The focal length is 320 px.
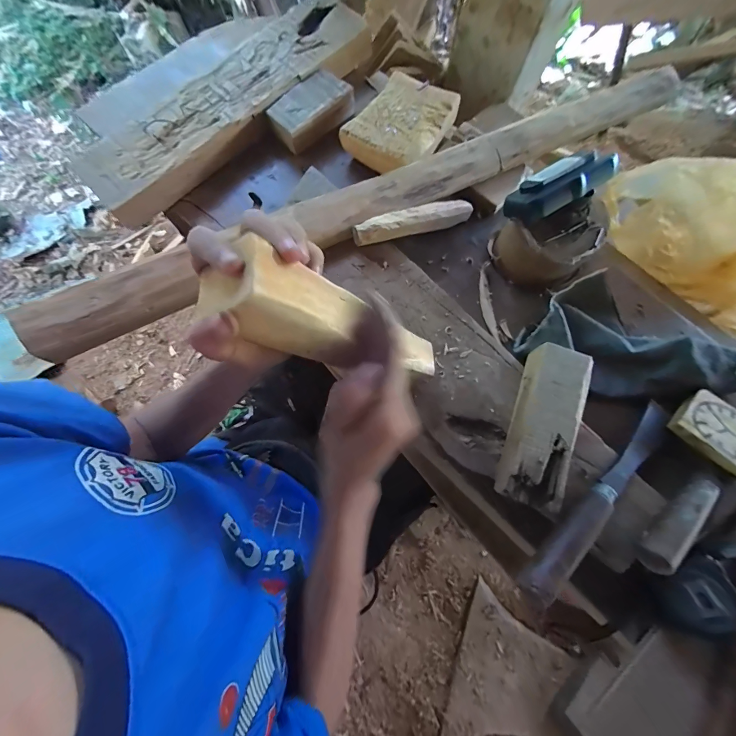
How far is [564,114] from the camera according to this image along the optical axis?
40.4cm

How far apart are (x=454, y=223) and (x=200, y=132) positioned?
358mm

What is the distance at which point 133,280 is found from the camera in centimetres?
33.8

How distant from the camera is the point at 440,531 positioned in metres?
1.013

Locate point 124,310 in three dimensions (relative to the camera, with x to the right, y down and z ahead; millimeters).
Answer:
(-259, -61, 338)

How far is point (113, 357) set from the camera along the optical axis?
4.069 ft

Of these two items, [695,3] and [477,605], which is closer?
[477,605]

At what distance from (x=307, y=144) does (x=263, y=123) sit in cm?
6.3

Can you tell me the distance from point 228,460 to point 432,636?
0.931 m

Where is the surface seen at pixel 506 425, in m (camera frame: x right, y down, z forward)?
(0.147, 0.061, 0.338)

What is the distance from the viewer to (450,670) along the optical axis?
2.952 feet

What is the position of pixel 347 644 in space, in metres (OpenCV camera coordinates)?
(-0.017, 0.223, 0.256)

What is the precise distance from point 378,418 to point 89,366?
151.4 centimetres

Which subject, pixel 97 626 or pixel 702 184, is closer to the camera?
pixel 97 626

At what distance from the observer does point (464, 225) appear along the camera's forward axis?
42.7 centimetres

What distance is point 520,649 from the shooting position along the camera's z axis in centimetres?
92.2

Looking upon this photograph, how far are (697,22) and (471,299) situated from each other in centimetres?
184.3

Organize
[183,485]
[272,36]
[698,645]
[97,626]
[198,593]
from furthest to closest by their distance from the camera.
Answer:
[272,36] → [698,645] → [183,485] → [198,593] → [97,626]

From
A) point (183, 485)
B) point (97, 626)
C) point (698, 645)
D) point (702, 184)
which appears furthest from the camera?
point (702, 184)

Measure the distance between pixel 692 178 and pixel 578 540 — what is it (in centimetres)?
48.1

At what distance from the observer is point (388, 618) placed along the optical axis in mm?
948

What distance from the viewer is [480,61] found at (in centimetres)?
58.6

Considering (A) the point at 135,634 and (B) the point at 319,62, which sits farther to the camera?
(B) the point at 319,62
